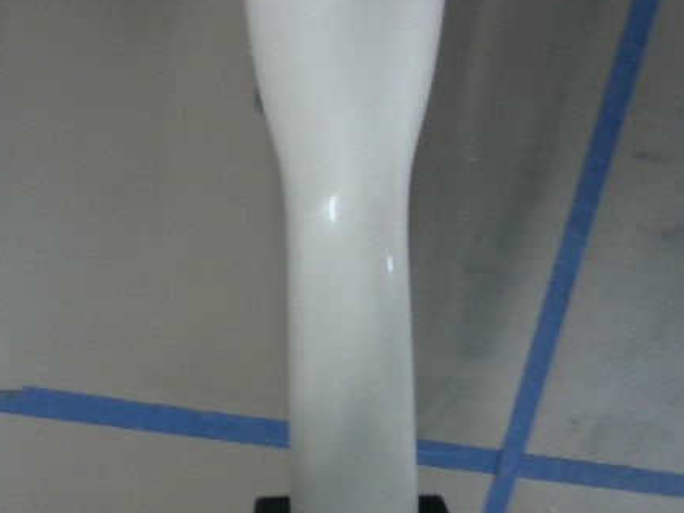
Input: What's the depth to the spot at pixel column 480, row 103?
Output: 24.3 cm
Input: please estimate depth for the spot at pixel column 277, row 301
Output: 24.0 cm
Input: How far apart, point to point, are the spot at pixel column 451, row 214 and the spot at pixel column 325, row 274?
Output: 11.8 cm
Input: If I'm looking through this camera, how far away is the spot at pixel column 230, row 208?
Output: 22.9 cm
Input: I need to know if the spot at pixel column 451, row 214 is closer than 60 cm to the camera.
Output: yes
